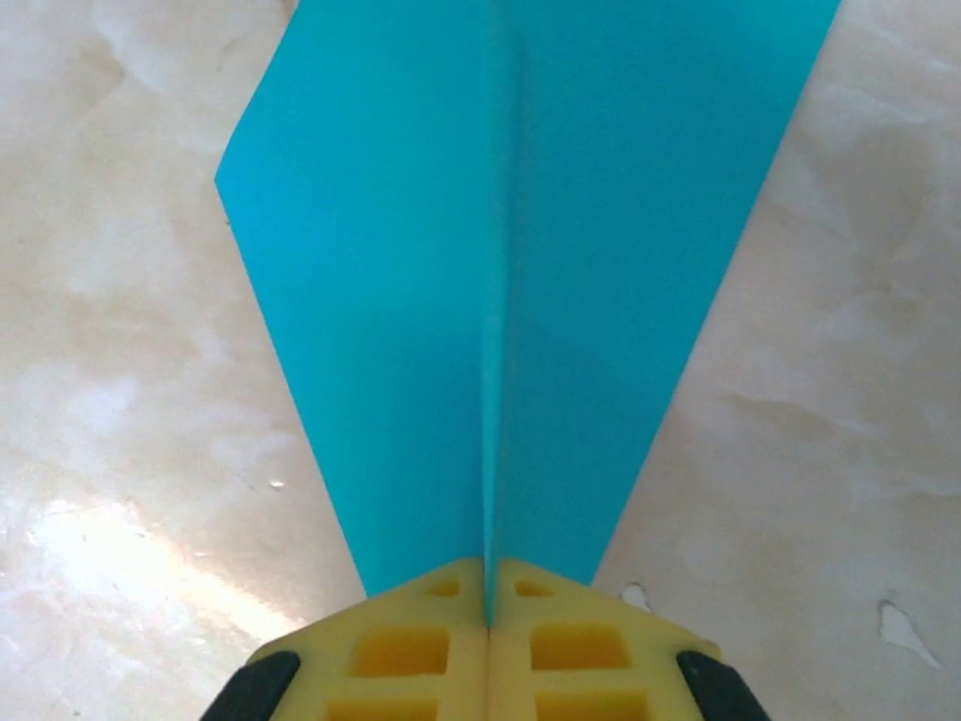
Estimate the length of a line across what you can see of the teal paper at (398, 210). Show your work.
Real span ≈ 9.9 cm
Edge pixels: (231, 139), (696, 336)
Apparent span = √((696 − 231)² + (336 − 139)²) = 505 px
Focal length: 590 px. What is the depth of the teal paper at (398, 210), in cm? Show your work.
Distance from the camera = focal length × real span ÷ apparent span = 590 × 9.9 ÷ 505 = 11.6 cm
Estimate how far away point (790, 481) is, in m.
0.115
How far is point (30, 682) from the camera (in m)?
0.110
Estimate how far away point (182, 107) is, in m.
0.115
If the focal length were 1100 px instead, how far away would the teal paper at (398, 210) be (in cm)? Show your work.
Distance from the camera = focal length × real span ÷ apparent span = 1100 × 9.9 ÷ 505 = 21.6 cm
